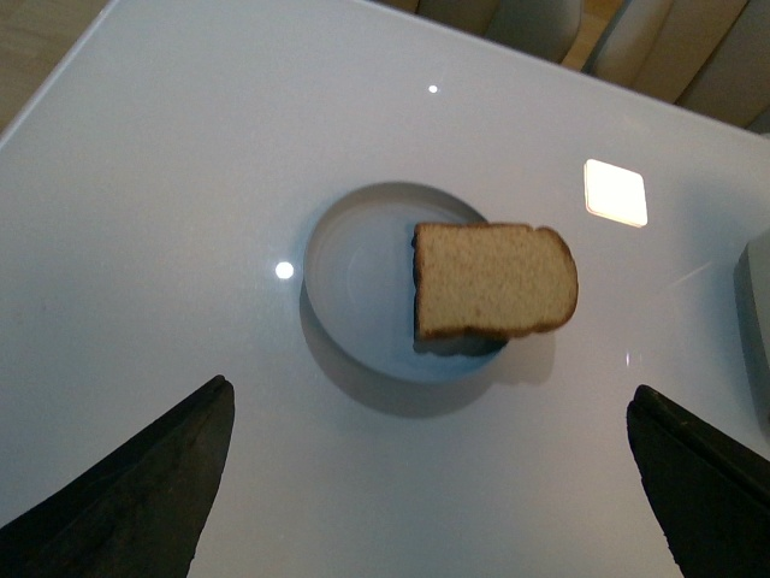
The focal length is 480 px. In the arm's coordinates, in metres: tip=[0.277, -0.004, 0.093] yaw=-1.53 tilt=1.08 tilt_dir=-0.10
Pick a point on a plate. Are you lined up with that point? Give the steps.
Plate: at (355, 277)
Where the gripper would land if it went straight down: (290, 521)
Offset right in the picture: about 0.033 m
Offset up in the picture: about 0.192 m
Picture right, in the arm's axes = (cos(yaw), sin(yaw)) = (cos(-1.53), sin(-1.53)) = (0.041, -0.999)
Picture up, in the arm's axes = (-sin(yaw), cos(yaw)) = (0.999, 0.041)
Move = offset right * picture right + offset up * picture up = 0.033 * (0.041, -0.999) + 0.192 * (0.999, 0.041) = (0.193, -0.025) m
Goal = tip + move = (0.277, -0.004) + (0.193, -0.025) = (0.470, -0.029) m
Distance to move = sqrt(0.193^2 + (-0.025)^2) = 0.195 m
Lined up (within 0.02 m)? 0.195 >= 0.02, so no
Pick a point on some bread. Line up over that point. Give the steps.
Bread: at (493, 279)
Where the gripper would land if it went straight down: (290, 521)
Offset right in the picture: about 0.145 m
Offset up in the picture: about 0.188 m
Picture right, in the arm's axes = (cos(yaw), sin(yaw)) = (cos(-1.53), sin(-1.53)) = (0.041, -0.999)
Picture up, in the arm's axes = (-sin(yaw), cos(yaw)) = (0.999, 0.041)
Move = offset right * picture right + offset up * picture up = 0.145 * (0.041, -0.999) + 0.188 * (0.999, 0.041) = (0.194, -0.137) m
Goal = tip + move = (0.277, -0.004) + (0.194, -0.137) = (0.471, -0.141) m
Distance to move = sqrt(0.194^2 + (-0.137)^2) = 0.237 m
Already lined up (within 0.02 m)? 0.237 >= 0.02, so no
